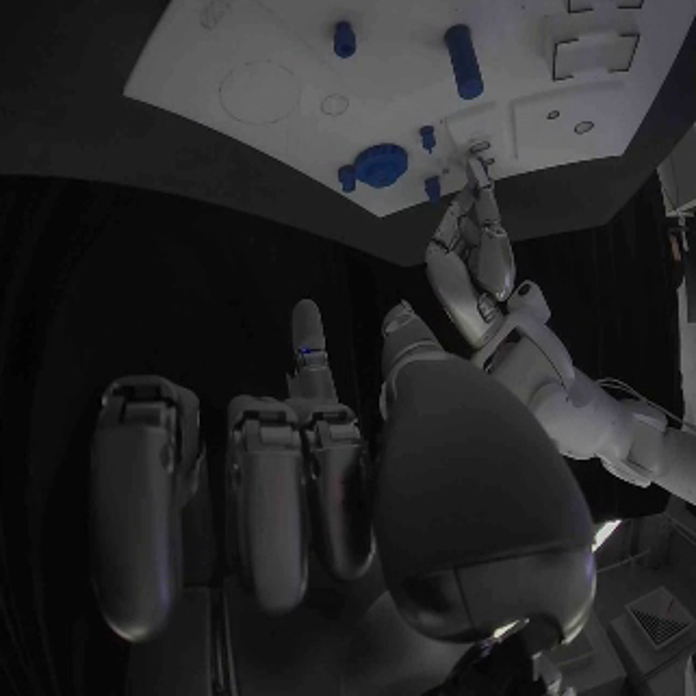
Question: From this vantage point, how far off is the surface at column 595, row 493, in centimeters?
Answer: approx. 92.7 centimeters

Question: How far is the surface at column 467, row 116 from where the picture was taken, in centimeters?
Answer: approx. 23.1 centimeters

Question: Distance of the surface at column 358, row 202 relative to the surface at column 467, row 116, in centimeters?
Answer: approx. 20.8 centimeters

Question: Range to the surface at column 428, row 131, in centimeters?
Answer: approx. 25.6 centimeters

Question: Which is closer to where the photo was taken from, the surface at column 358, row 202 or the surface at column 339, row 356?
Answer: the surface at column 358, row 202

